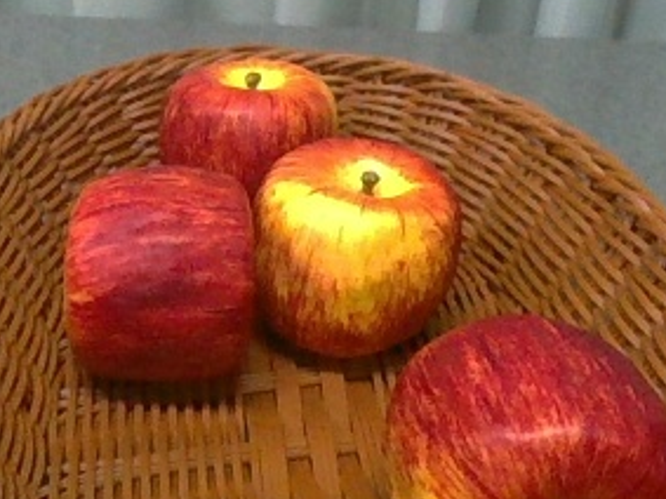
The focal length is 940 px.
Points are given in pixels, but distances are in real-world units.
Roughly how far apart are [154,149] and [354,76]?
9.3cm

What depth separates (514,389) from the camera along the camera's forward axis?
0.214 meters

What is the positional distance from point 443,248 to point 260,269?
0.192 feet

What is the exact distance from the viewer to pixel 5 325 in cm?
29.1

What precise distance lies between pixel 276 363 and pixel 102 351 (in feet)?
0.225

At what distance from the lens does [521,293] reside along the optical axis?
360 millimetres

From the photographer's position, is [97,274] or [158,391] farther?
[158,391]

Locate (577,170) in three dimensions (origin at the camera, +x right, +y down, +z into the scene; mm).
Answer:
(89, -29, 356)

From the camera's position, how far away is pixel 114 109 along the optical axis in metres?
0.387

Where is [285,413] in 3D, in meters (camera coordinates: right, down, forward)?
(-0.016, 0.052, 0.305)

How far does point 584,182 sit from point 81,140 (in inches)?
7.67

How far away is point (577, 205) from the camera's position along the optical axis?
13.83 inches

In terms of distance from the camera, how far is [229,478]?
0.910 ft

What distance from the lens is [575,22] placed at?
0.672 meters

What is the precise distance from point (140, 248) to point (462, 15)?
1.515 feet

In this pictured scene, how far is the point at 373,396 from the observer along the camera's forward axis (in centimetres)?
31.7

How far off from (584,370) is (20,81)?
1.373 ft

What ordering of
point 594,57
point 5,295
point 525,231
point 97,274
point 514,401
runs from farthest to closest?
point 594,57 → point 525,231 → point 5,295 → point 97,274 → point 514,401

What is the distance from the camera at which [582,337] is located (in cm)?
23.2

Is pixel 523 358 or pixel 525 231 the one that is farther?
pixel 525 231

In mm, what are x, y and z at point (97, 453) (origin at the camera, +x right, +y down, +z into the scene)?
(-71, 61, 279)

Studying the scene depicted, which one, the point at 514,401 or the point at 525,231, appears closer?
the point at 514,401

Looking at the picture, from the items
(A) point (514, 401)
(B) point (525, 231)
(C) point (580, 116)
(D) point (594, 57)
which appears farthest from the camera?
(D) point (594, 57)
